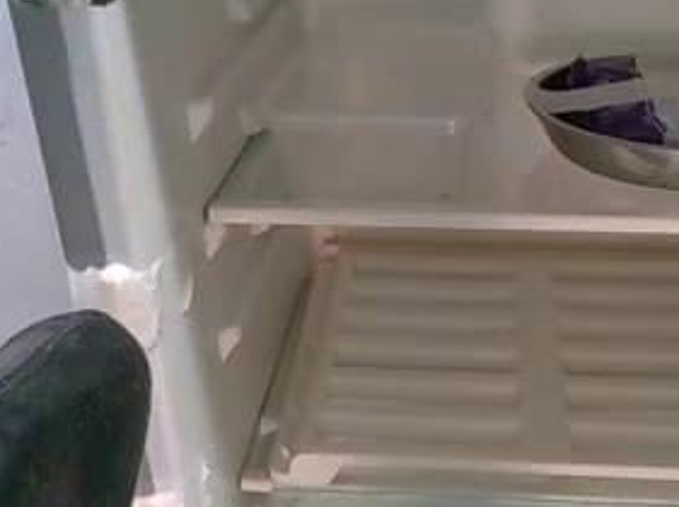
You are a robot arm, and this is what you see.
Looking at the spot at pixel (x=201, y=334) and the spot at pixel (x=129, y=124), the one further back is the spot at pixel (x=201, y=334).
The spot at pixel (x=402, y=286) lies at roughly 28.0 inches from the camera.
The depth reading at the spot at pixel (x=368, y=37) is 27.0 inches.
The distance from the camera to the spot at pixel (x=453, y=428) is 22.3 inches.
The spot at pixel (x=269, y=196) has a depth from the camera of 19.6 inches.
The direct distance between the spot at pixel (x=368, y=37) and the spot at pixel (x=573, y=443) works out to 12.3 inches.
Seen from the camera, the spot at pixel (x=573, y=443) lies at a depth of 21.6 inches.
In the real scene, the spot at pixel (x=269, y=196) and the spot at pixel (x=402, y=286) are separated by 9.2 inches, point to point.
